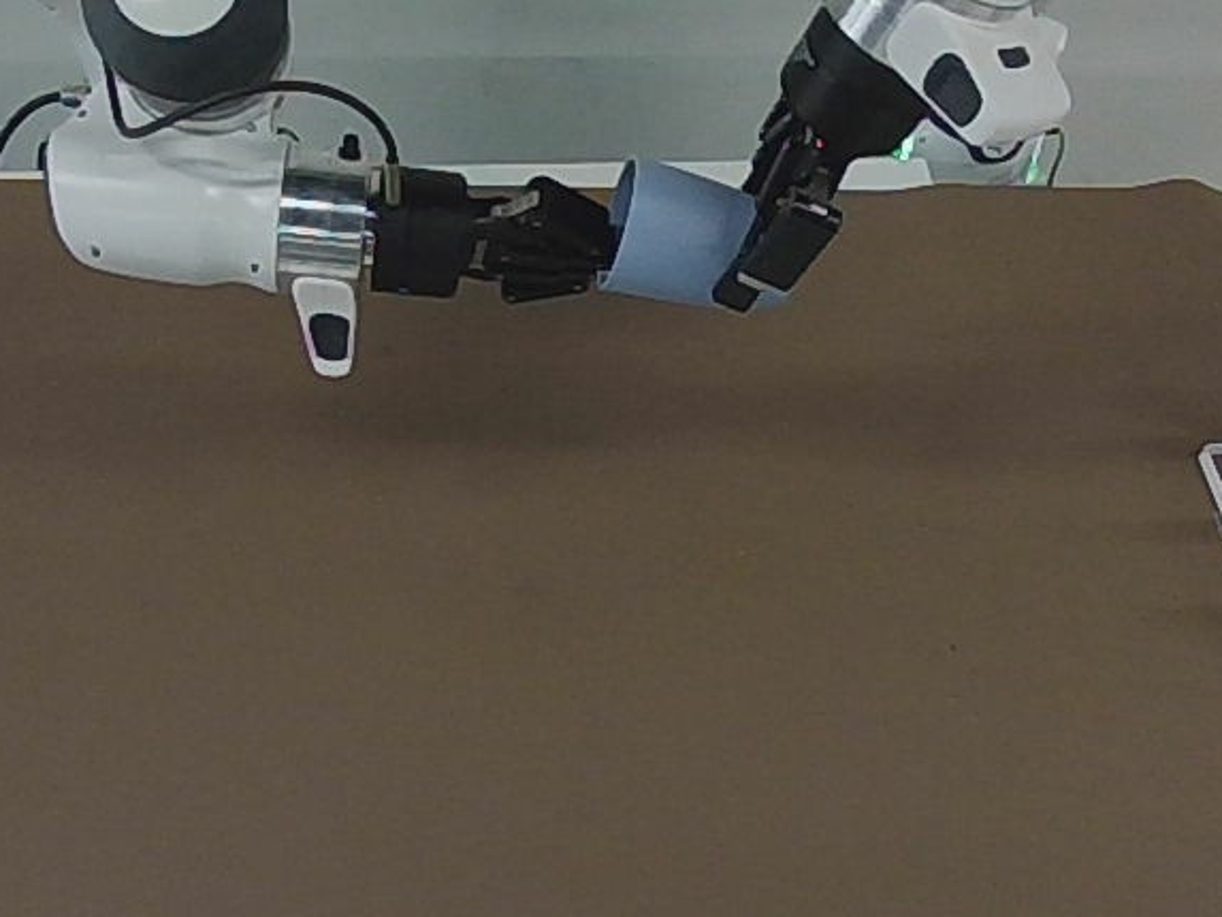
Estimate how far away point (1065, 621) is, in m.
0.979
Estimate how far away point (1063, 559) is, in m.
1.010
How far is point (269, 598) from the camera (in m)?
0.986
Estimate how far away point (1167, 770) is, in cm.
91.3
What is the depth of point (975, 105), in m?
0.583
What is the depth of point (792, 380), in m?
1.112
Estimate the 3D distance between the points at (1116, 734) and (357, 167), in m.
0.651
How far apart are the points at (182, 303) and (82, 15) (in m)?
0.519
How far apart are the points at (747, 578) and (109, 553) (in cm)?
48.9
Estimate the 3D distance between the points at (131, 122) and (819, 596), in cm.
59.3
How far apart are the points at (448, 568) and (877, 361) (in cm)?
41.6
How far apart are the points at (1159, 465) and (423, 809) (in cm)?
64.4
